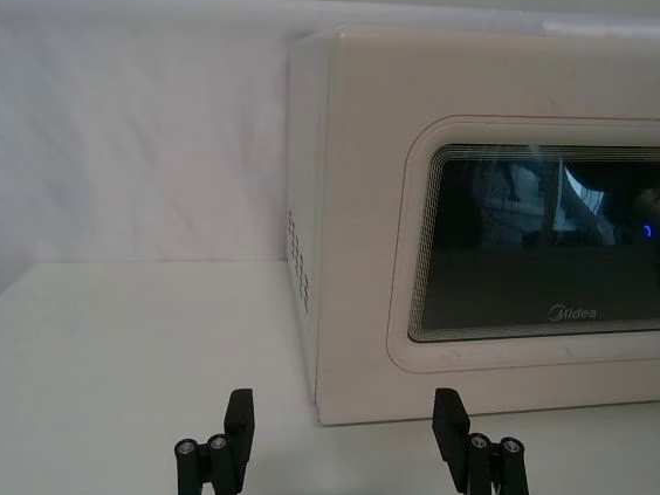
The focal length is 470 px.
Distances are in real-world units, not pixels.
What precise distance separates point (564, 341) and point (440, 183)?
0.491 ft

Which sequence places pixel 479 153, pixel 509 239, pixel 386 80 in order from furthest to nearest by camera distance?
pixel 509 239
pixel 479 153
pixel 386 80

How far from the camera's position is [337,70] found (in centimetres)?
21.4

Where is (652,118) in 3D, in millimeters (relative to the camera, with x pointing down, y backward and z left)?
(-69, -249, -172)

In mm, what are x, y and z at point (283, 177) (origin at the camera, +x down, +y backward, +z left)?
(-81, -533, 53)

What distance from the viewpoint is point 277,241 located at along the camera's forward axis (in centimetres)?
56.4

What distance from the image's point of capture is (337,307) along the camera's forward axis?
10.37 inches

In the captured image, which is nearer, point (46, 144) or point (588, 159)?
point (588, 159)

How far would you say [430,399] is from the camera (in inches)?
12.00

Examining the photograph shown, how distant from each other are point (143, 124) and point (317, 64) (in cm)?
29.4

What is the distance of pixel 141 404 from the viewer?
32.1 cm

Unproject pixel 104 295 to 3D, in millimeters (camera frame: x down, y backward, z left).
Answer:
(49, -464, 229)

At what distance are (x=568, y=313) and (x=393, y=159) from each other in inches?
6.54

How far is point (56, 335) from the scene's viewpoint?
0.395m

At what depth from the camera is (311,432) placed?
0.303 metres

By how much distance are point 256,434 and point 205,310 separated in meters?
0.175

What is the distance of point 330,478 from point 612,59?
0.884 feet

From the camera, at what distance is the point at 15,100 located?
0.457 metres

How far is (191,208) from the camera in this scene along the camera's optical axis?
0.533 m

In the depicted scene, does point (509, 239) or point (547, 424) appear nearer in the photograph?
point (509, 239)

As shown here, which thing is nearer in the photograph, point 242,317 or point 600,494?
point 600,494

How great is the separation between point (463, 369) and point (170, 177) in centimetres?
37.6

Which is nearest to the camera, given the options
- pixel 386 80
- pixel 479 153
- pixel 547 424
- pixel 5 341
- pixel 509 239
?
pixel 386 80
